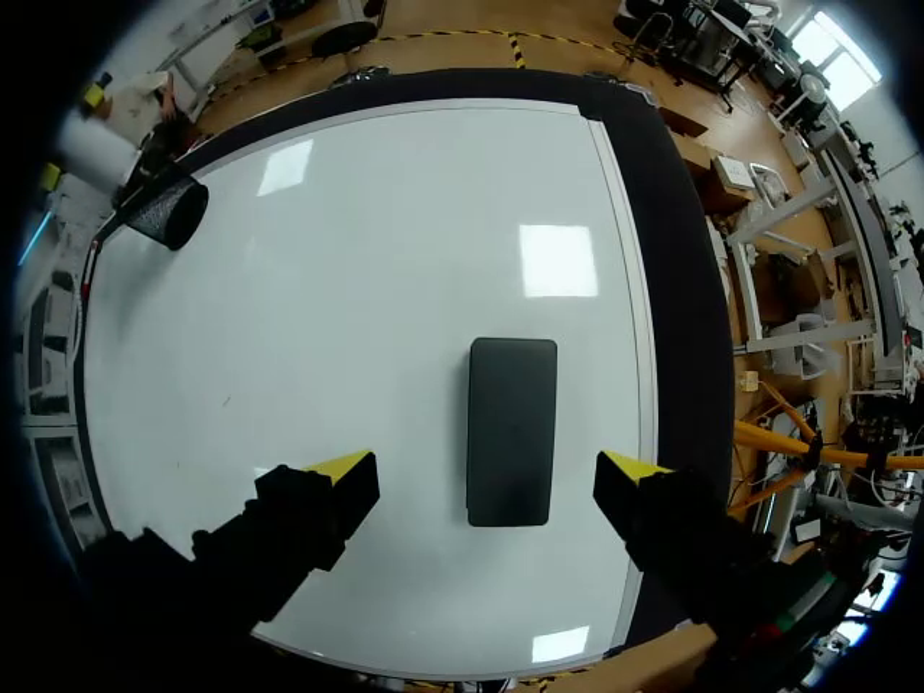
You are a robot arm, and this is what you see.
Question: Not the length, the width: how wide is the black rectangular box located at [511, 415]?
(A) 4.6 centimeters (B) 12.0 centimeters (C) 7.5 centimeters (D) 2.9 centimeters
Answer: A

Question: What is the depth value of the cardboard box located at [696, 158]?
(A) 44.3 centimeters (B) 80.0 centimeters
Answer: B

